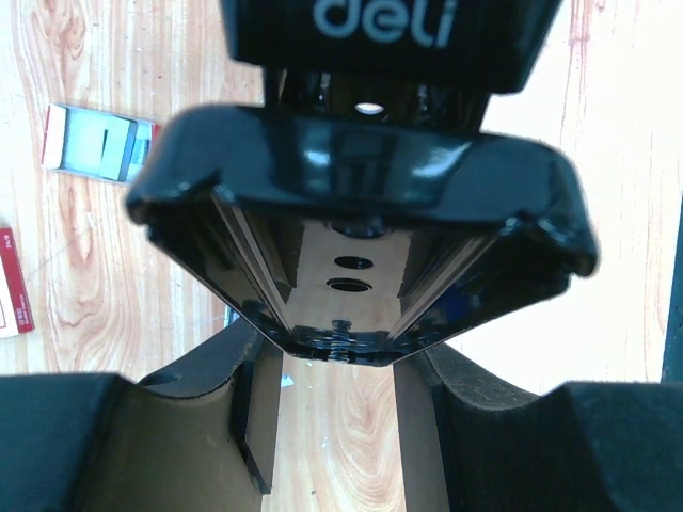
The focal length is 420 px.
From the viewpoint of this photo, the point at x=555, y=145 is 23 cm away.
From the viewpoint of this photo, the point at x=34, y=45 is 25 cm away.
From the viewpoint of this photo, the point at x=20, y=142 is 26 cm away.
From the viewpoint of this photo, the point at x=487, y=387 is 8 cm away.
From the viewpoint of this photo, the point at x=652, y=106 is 23 cm away.
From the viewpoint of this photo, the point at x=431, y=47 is 4 cm away.
